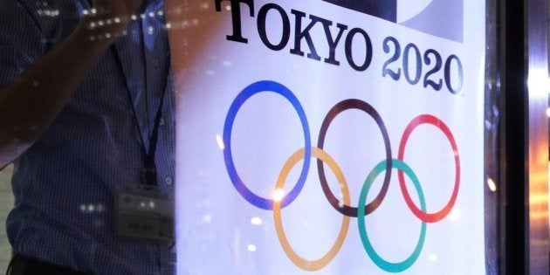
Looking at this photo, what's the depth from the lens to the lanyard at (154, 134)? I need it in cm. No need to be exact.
Roughly 219 centimeters
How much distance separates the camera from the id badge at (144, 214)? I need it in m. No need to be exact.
Roughly 2.15 meters
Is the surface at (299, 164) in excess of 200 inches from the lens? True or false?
False
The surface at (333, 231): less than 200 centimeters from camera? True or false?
False
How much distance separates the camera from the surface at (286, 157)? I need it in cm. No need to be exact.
Roughly 235 centimeters
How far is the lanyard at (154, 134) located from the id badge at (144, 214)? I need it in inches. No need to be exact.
Roughly 6 inches
